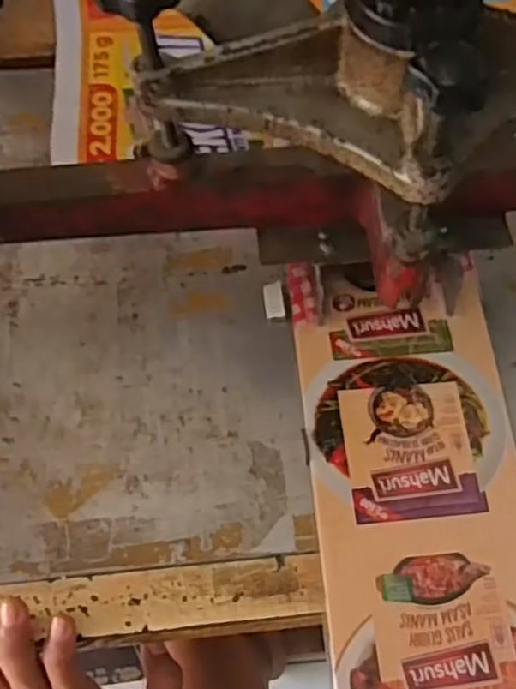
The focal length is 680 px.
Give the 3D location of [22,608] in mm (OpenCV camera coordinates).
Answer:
(-123, 140, 345)

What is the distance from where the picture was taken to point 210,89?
36.3cm

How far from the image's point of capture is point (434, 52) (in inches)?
11.60

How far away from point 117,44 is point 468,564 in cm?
48.1

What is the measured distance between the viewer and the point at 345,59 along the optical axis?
0.35 metres

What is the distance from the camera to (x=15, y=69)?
23.71 inches

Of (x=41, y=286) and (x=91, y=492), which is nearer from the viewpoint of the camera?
(x=91, y=492)

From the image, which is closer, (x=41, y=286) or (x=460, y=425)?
(x=460, y=425)

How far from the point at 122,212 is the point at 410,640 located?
287mm

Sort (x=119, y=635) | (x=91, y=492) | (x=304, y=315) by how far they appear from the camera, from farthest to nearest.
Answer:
(x=304, y=315) > (x=91, y=492) > (x=119, y=635)

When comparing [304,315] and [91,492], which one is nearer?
[91,492]

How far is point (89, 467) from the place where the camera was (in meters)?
0.40

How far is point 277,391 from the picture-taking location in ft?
1.40

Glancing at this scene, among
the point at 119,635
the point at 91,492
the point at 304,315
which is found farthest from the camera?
the point at 304,315

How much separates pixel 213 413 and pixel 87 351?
0.300 ft

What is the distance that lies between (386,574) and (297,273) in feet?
0.70

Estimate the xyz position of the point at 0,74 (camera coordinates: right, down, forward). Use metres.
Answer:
(-0.192, -0.193, 0.601)

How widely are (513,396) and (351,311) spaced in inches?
4.62

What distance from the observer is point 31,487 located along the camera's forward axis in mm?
400

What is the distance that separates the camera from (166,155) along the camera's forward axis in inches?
15.51

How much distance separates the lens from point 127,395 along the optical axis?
1.411ft

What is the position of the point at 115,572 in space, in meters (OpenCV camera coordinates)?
(-0.080, 0.130, 0.370)

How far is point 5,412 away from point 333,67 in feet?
0.87
